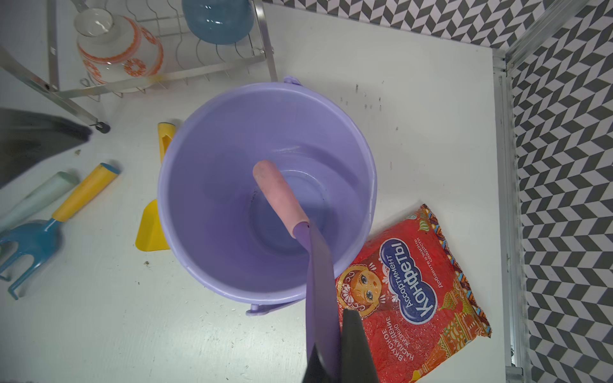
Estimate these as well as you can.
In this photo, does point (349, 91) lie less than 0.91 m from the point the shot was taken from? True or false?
true
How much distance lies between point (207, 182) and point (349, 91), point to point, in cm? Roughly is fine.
Just about 34 cm.
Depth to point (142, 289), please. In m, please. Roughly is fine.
0.34 m from the camera.
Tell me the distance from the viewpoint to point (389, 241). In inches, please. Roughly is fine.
About 14 in from the camera.
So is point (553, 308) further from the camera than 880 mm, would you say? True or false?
false
